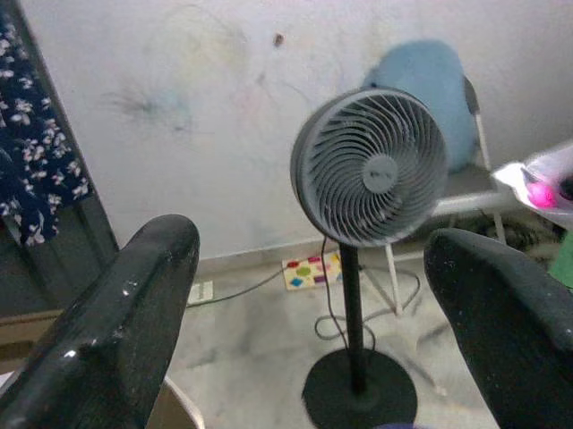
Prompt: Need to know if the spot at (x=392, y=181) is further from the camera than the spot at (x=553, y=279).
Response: Yes.

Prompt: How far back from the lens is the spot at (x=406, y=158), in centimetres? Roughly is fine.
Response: 60 centimeters.

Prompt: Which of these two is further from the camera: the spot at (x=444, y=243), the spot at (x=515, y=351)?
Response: The spot at (x=444, y=243).

